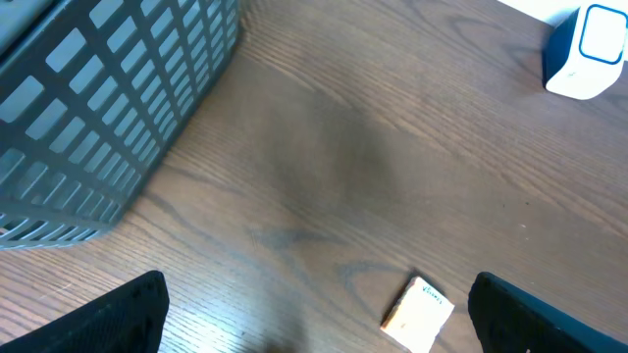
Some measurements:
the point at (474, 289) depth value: 95 millimeters
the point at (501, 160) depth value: 472 millimeters
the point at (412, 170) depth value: 445 millimeters
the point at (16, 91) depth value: 157 millimeters
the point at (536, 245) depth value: 438 millimeters
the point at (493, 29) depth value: 552 millimeters
